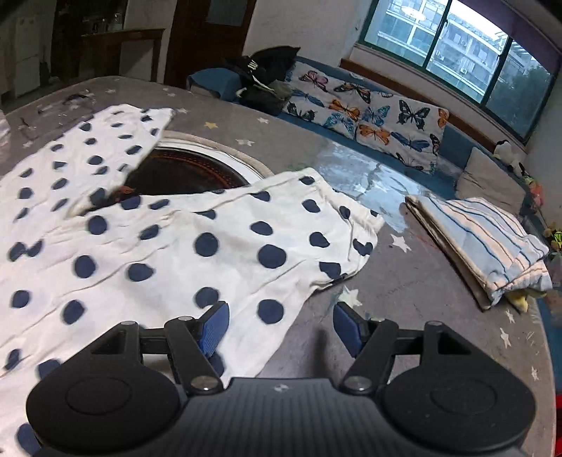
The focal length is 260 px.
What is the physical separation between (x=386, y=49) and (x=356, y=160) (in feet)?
8.323

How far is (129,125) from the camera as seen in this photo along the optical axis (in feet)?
1.028

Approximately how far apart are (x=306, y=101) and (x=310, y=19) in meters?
0.826

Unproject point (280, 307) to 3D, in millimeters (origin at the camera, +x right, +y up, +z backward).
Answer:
(0, -45, -181)

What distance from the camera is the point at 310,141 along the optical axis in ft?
1.408

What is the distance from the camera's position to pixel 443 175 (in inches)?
64.26

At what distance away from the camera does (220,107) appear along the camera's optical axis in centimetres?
45.2

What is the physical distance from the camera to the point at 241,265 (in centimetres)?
20.4

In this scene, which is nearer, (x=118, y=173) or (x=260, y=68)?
(x=118, y=173)

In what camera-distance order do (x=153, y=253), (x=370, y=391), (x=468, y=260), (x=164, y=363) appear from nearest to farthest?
(x=370, y=391), (x=164, y=363), (x=153, y=253), (x=468, y=260)

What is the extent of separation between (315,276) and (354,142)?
1.496m

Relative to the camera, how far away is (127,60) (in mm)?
2170

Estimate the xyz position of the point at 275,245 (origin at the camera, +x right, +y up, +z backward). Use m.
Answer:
(-0.004, -0.002, -0.222)

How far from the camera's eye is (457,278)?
27.4 cm

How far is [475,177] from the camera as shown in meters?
1.476

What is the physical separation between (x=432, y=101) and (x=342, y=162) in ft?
7.218

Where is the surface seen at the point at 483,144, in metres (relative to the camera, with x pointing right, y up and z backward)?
(1.787, 0.869, -1.658)

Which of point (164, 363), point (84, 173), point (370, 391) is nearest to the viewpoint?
point (370, 391)

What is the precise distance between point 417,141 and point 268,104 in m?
1.022

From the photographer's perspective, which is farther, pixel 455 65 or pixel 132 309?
pixel 455 65

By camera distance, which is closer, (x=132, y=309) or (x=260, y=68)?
(x=132, y=309)

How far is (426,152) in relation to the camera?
1526mm

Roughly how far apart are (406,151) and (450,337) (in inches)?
70.29
